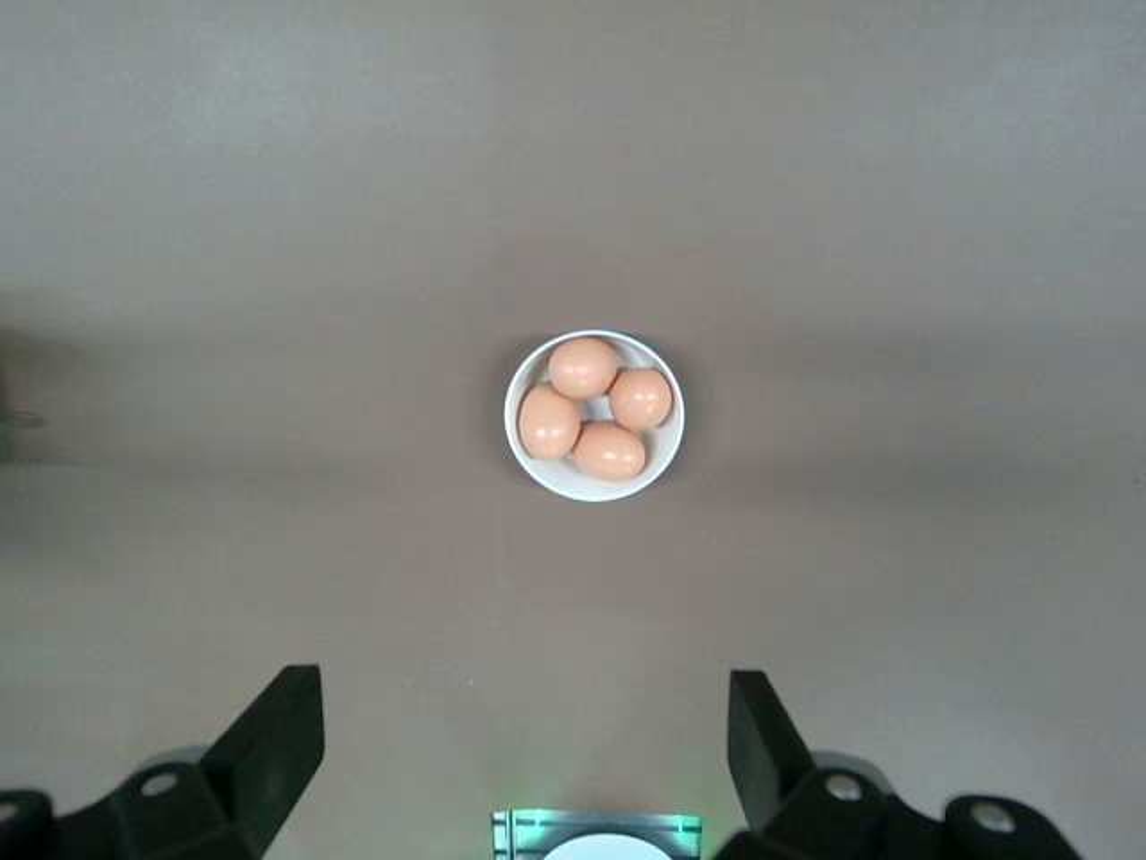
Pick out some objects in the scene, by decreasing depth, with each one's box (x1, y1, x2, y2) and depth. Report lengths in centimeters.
- white bowl: [505, 330, 684, 502], 49.1 cm
- brown egg: [517, 383, 580, 460], 46.7 cm
- brown egg: [573, 423, 646, 482], 46.3 cm
- brown egg: [609, 367, 673, 432], 45.8 cm
- brown egg: [548, 337, 618, 400], 45.4 cm

